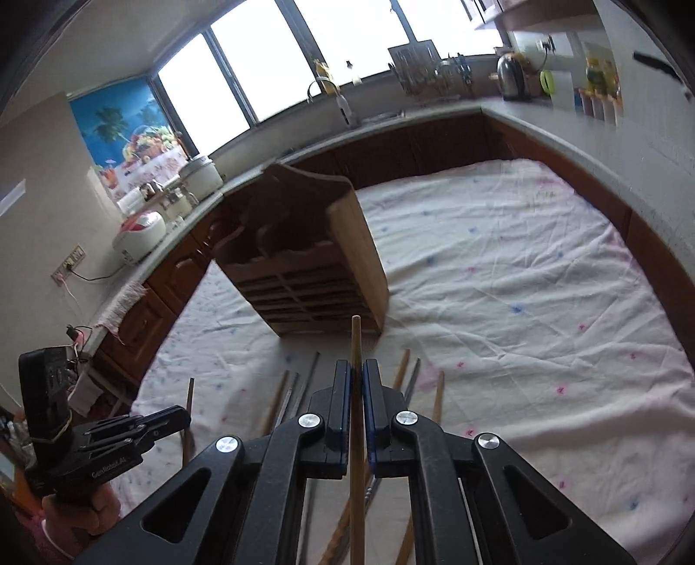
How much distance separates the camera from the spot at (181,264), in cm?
Judging by eye, the spot at (181,264) is 107.0 cm from the camera.
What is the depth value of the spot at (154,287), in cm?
In camera coordinates, the spot at (154,287) has a depth of 92.0 cm.
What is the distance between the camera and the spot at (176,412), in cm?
The spot at (176,412) appears at a camera distance of 17.9 cm.
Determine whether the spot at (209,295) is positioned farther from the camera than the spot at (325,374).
yes
